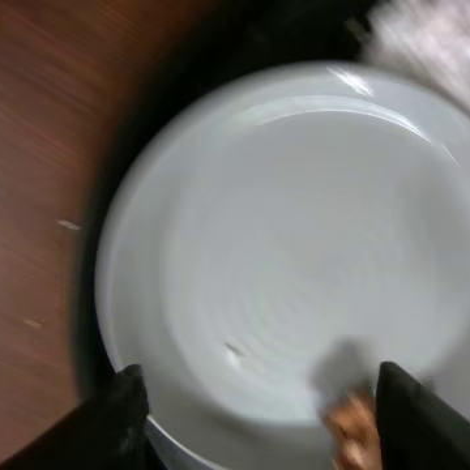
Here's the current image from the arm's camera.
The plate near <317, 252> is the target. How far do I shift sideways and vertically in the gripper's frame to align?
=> 24 millimetres right, 20 millimetres down.
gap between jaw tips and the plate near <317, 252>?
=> 106 millimetres.
